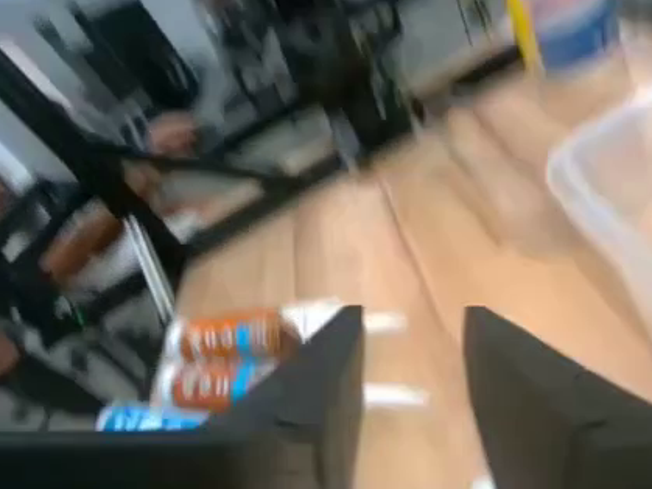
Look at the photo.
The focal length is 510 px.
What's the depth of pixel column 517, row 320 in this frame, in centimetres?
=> approximately 36 cm
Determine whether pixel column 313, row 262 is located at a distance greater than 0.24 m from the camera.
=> yes
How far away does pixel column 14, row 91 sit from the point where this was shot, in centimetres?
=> approximately 66 cm
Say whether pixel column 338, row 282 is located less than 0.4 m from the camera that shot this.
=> no
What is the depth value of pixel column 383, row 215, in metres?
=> approximately 0.59 m
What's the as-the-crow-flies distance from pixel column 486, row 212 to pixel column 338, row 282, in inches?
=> approximately 7 in
